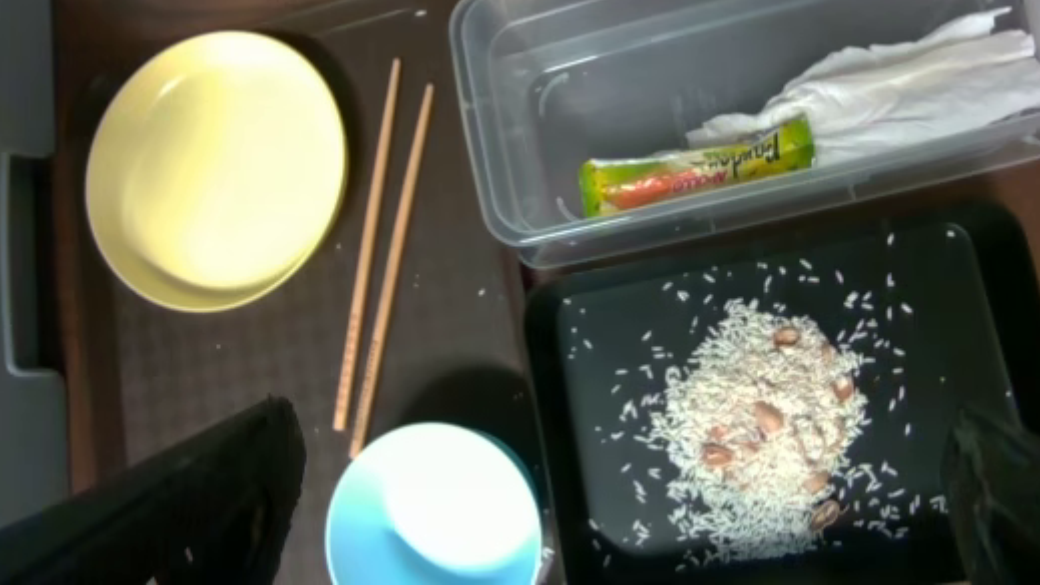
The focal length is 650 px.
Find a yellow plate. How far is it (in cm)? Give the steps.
Location: (215, 171)
Opposite edges: (115, 271), (315, 72)
Apparent size = √((315 − 115)² + (271 − 72)²) = 282 px
True size ≈ 18.7 cm
Depth = focal length × true size / apparent size = 650 × 18.7 / 282 = 43.1 cm
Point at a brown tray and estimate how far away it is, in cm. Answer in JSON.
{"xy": [203, 363], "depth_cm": 42.2}
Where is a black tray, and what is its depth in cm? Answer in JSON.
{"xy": [972, 337], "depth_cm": 36.1}
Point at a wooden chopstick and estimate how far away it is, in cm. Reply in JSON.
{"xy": [425, 111], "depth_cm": 42.2}
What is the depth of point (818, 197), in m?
0.382
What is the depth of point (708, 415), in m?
0.373
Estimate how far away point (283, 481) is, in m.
0.091
